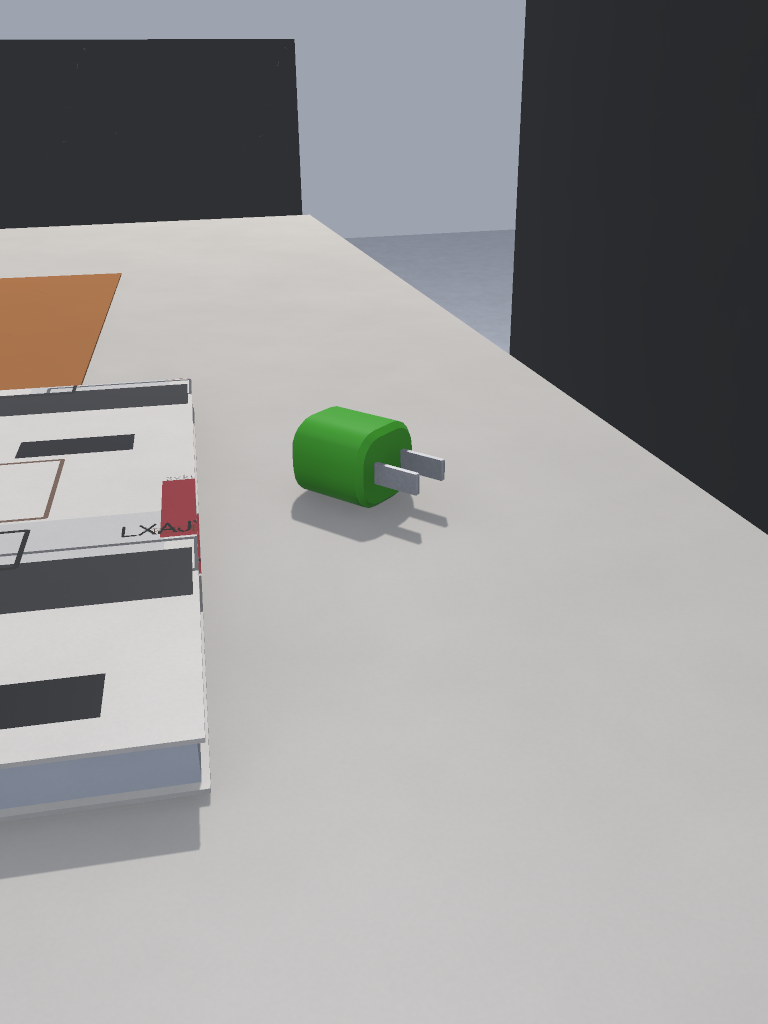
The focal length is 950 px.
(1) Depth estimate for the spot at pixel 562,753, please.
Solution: 0.177 m
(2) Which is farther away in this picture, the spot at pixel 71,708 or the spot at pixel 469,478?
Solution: the spot at pixel 469,478
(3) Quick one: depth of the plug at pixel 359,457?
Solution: 0.264 m
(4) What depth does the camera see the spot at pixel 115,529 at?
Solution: 0.235 m
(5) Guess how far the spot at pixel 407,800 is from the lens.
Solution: 0.166 m
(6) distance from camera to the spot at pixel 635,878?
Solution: 0.150 m
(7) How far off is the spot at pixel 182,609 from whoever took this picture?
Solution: 0.200 m
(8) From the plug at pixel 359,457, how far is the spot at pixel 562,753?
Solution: 0.113 m
